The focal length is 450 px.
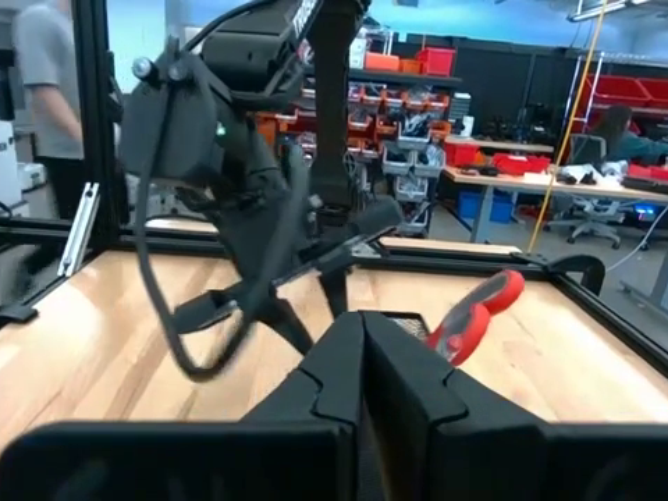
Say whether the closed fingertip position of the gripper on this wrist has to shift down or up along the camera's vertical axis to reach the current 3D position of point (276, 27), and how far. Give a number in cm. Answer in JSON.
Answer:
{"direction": "up", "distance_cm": 18.5}

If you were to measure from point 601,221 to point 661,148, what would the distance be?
2.160ft

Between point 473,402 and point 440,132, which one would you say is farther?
point 440,132

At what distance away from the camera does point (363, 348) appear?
0.280 feet

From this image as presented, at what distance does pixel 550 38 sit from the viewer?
4.41 m

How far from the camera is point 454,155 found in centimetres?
238.6

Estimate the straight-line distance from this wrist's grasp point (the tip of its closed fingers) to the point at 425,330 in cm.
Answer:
45.7

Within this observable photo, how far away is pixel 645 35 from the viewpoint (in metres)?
4.41

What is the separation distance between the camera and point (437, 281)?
69.9 cm

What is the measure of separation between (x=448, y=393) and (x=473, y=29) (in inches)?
196.95

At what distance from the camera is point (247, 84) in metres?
0.31

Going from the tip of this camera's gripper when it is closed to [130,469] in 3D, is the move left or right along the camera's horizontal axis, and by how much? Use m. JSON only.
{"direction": "left", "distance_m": 0.022}

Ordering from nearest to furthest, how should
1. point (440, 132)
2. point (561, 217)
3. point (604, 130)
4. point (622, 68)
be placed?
point (440, 132)
point (604, 130)
point (561, 217)
point (622, 68)

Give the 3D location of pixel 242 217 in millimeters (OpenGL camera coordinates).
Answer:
(-64, 23, -313)

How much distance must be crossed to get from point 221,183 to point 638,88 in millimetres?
4463

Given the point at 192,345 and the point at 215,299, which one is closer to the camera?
the point at 215,299

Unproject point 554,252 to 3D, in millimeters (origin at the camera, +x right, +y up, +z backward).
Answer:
(1577, -17, -3294)

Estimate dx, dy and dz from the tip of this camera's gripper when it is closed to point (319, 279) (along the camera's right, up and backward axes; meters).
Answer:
(-0.017, -0.001, -0.212)

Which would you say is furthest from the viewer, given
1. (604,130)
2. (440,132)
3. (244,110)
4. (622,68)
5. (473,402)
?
(622,68)

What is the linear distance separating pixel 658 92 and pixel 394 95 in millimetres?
2889

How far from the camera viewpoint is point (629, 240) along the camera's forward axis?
3.68 metres

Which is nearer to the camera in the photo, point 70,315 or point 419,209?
point 70,315

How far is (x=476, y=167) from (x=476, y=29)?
268.1 centimetres

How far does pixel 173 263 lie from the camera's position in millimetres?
668

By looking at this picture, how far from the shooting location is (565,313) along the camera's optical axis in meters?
0.63

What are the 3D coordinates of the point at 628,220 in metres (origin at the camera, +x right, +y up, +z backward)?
(2.338, 0.237, -3.669)

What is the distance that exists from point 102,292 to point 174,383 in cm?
22.3
